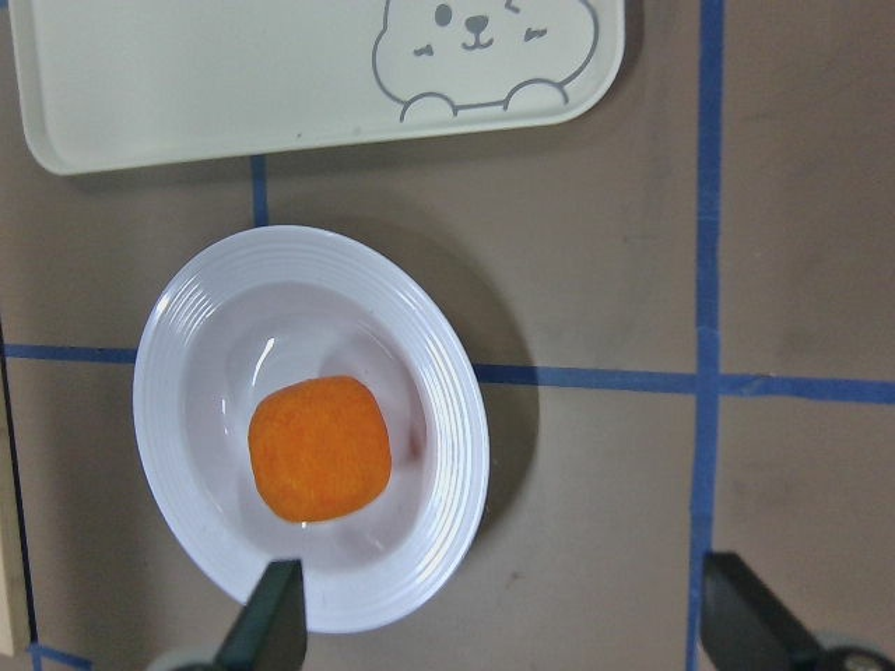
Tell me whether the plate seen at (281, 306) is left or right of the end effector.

left

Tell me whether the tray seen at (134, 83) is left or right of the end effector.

left

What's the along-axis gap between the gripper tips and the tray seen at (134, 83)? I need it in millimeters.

254 millimeters

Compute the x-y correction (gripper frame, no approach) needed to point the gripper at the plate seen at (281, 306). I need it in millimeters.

105 millimeters to the left, 51 millimeters up

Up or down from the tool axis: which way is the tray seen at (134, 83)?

up

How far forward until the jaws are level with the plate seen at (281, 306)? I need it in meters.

0.204 meters

